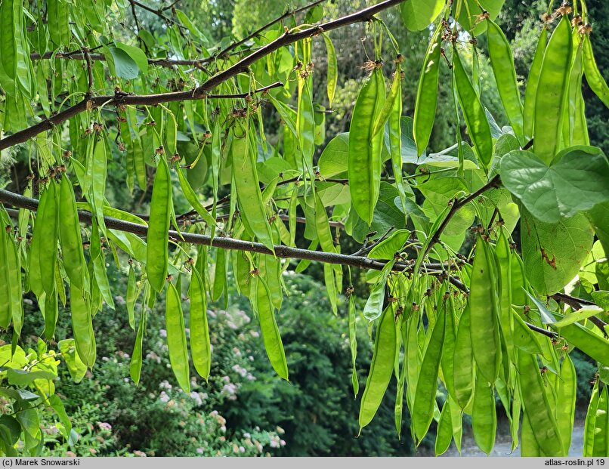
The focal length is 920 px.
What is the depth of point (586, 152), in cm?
47.0
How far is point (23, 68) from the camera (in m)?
0.668
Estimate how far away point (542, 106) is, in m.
0.485
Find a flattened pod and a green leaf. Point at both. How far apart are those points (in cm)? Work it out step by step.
Flattened pod: pixel (366, 147), depth ≈ 55.1 cm
Green leaf: pixel (554, 250), depth ≈ 56.6 cm
Difference in the image plane ≈ 13.2 cm
Depth difference = 56.6 - 55.1 = 1.5 cm
Distance = √(difference in the image plane² + depth difference²) = √(13.2² + 1.5²) = 13.3 cm
